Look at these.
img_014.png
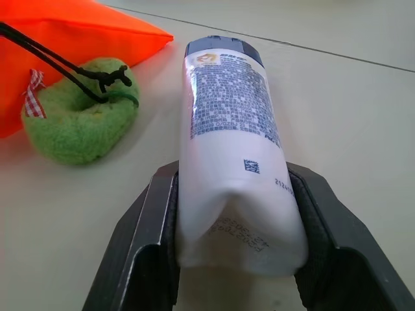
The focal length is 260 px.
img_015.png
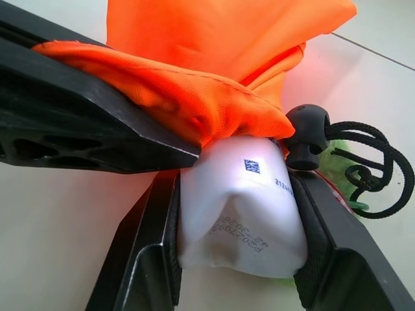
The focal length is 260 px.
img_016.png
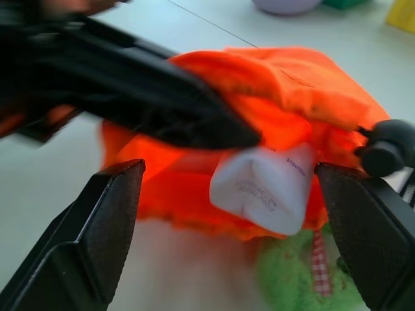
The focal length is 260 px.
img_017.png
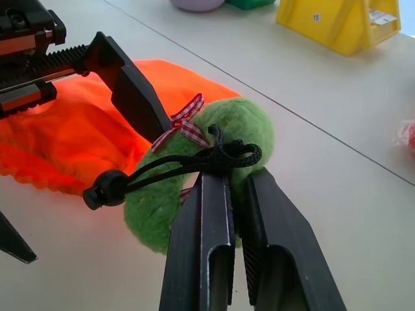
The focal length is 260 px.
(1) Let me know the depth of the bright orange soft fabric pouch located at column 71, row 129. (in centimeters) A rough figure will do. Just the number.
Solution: 18
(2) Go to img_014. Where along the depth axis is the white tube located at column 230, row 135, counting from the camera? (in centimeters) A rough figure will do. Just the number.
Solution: 7
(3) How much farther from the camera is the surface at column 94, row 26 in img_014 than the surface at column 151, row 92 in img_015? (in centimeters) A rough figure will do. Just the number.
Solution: 10
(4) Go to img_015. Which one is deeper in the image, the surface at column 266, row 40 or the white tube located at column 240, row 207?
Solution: surface at column 266, row 40
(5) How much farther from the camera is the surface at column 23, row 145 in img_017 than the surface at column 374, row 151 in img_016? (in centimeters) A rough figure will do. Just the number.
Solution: 10
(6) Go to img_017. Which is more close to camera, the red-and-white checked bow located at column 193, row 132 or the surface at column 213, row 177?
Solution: surface at column 213, row 177
